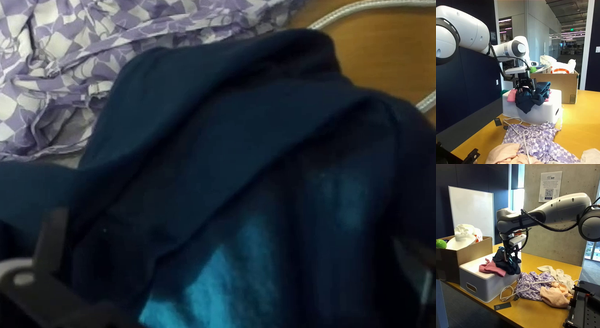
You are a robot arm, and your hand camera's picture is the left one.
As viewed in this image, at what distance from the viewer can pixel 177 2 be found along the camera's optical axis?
323mm

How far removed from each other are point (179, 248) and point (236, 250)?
0.053 ft

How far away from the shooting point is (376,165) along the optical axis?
0.160 m

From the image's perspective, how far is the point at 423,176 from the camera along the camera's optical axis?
16.9 centimetres

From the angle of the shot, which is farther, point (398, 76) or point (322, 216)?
point (398, 76)

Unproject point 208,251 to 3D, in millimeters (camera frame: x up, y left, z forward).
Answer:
(-25, 3, 155)

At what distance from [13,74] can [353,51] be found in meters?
0.211

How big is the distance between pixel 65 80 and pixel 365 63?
0.184 m

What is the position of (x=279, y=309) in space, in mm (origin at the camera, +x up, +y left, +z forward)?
(-40, -16, 150)

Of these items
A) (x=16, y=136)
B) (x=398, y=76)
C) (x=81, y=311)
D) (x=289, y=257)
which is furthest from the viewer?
(x=398, y=76)

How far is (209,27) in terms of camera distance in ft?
1.050

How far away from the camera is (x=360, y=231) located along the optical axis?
156 millimetres

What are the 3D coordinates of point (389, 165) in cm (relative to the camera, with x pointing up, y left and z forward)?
(0.0, -4.6, 16.0)

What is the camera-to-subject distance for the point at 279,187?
159 millimetres

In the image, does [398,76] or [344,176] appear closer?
[344,176]

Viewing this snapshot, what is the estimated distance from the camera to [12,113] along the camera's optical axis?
312 mm

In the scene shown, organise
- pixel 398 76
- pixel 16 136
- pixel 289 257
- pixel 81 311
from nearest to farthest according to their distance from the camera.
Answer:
pixel 81 311, pixel 289 257, pixel 16 136, pixel 398 76

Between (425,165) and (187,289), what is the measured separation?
0.079m

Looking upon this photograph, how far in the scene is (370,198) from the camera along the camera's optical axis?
0.157 metres

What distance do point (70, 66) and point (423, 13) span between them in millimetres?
213

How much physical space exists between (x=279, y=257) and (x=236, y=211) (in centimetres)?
1.7

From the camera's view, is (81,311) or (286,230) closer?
(81,311)

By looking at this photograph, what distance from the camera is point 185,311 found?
15.4 centimetres
